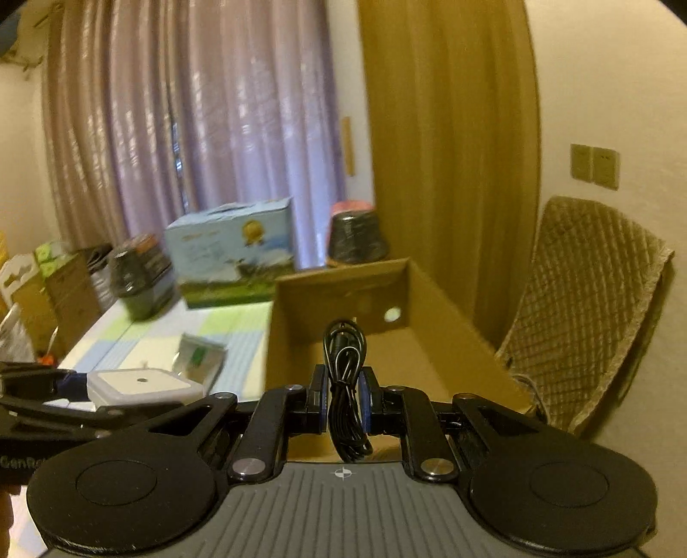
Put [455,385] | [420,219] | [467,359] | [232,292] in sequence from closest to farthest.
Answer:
[467,359], [455,385], [232,292], [420,219]

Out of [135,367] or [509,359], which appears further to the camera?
[509,359]

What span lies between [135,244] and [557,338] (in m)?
1.056

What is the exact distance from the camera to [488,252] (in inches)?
34.23

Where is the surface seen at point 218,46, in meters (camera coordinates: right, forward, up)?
(-0.617, 1.153, 1.248)

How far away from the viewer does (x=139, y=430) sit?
6.1cm

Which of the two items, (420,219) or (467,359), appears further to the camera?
(420,219)

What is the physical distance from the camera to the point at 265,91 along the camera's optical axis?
1.292 metres

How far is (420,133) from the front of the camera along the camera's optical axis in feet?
2.319

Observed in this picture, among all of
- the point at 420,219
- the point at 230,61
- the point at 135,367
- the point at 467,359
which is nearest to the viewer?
the point at 467,359

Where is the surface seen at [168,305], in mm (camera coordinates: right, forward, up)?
(-438, 724, -22)

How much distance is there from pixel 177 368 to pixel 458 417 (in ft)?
1.528

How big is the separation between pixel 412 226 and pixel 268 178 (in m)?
0.941

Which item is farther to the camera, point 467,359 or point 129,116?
point 129,116

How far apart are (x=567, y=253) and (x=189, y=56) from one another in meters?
1.792

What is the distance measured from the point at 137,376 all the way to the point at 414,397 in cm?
16.4

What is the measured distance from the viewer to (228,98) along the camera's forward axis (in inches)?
51.13

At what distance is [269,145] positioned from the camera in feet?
4.616

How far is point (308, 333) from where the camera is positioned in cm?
53.3

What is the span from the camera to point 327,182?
1494 mm

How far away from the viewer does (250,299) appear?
69.0 cm

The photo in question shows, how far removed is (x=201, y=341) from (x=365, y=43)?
2.470 feet

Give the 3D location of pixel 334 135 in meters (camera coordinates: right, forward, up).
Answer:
(-0.037, 1.403, 0.771)
